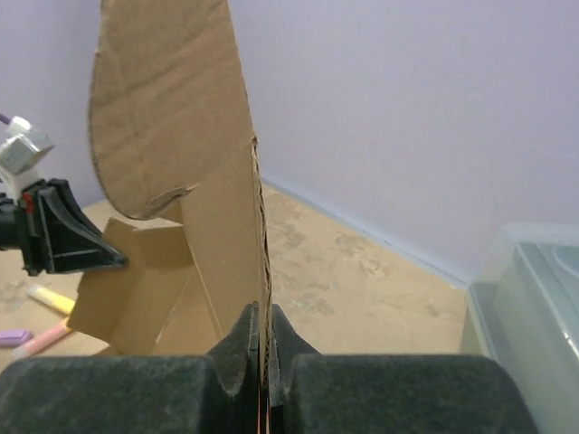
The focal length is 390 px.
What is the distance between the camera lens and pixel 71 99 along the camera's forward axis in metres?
0.79

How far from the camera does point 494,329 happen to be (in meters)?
0.42

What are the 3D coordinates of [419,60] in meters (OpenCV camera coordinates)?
(0.189, -0.230, 0.586)

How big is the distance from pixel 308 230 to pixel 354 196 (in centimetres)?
11.2

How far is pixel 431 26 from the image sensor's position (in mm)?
555

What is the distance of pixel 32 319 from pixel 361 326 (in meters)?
0.52

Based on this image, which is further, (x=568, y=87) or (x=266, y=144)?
(x=266, y=144)

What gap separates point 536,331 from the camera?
0.34m

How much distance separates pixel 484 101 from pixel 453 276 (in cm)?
28.1

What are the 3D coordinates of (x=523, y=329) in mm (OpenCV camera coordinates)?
(213, 103, 365)

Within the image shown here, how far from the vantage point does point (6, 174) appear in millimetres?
374

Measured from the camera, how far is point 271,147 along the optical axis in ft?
3.03

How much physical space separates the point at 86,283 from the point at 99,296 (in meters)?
0.02

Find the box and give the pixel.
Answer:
(149,289)

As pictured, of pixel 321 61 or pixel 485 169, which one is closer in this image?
pixel 485 169

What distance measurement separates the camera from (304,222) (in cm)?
80.0

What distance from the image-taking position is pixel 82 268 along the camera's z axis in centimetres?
43.8

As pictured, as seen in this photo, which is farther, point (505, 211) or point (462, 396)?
point (505, 211)
